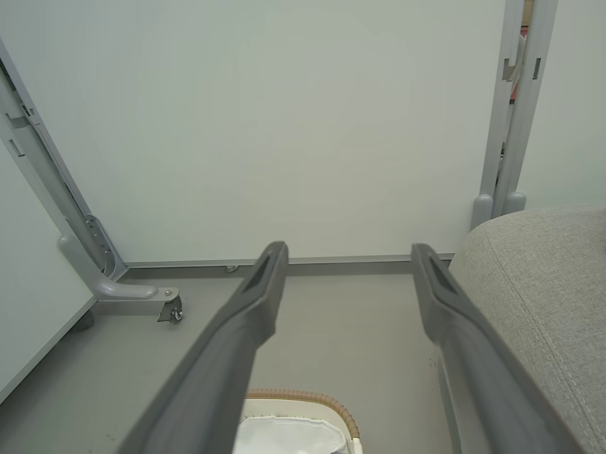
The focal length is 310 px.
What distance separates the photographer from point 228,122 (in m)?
0.683

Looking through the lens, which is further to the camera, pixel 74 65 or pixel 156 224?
pixel 156 224

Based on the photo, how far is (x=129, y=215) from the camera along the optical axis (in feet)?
2.830

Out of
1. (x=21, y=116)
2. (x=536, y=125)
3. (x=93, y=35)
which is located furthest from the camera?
(x=21, y=116)

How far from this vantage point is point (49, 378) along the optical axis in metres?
0.736

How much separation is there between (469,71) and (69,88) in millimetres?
810

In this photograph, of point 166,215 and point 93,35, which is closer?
point 93,35

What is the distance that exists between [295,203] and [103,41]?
0.482 meters

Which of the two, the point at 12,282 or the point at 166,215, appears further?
the point at 166,215

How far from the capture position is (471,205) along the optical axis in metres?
0.659

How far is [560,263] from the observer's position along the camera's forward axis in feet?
0.905

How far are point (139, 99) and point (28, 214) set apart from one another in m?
0.333

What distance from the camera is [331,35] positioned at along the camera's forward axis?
0.565m

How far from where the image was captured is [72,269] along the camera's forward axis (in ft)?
2.572

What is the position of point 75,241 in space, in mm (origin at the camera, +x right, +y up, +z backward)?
(-531, -35, -775)

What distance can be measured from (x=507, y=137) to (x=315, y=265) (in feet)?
1.928

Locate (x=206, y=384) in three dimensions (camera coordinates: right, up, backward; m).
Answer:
(-0.020, -0.032, -0.063)

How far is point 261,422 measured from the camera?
0.450 metres

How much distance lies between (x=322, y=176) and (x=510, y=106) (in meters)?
0.396

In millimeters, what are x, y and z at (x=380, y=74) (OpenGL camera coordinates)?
(145, 283, -576)

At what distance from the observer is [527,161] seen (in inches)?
23.16

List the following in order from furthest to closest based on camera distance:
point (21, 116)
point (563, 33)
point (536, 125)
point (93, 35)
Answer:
point (21, 116) → point (93, 35) → point (536, 125) → point (563, 33)

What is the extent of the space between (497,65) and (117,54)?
2.359 feet
